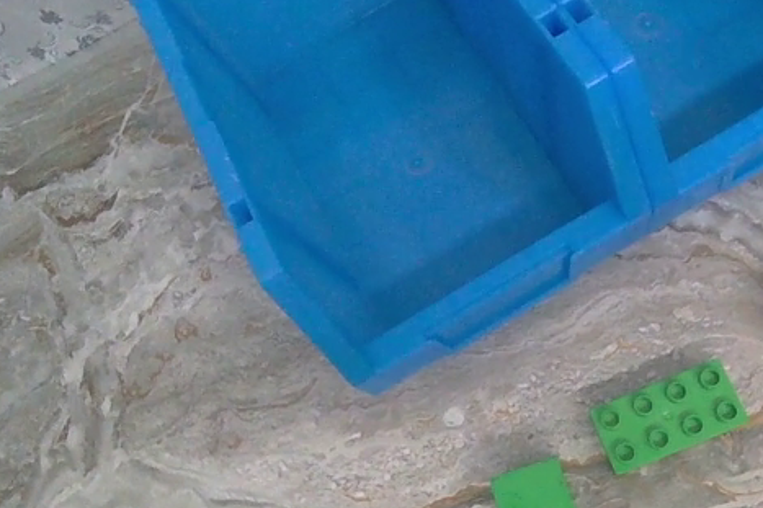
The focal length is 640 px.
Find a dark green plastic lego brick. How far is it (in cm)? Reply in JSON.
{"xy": [677, 414], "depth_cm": 28.7}
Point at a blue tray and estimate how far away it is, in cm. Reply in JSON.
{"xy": [445, 106], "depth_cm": 37.0}
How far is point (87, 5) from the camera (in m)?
0.440
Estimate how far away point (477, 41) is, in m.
0.362
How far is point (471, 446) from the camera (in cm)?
31.9
